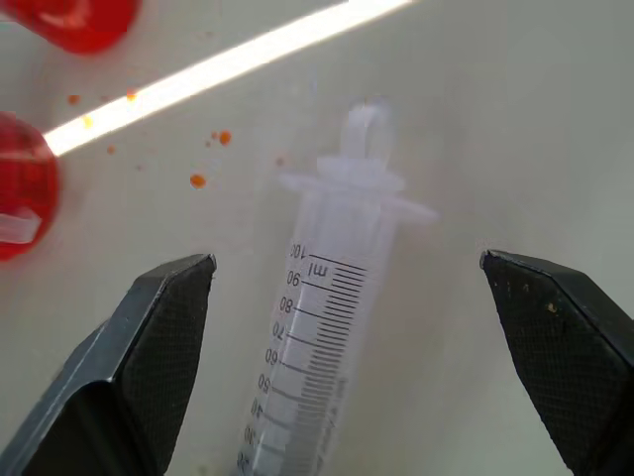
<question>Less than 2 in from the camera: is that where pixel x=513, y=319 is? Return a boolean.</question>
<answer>False</answer>
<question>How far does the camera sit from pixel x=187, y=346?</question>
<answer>79 mm.</answer>
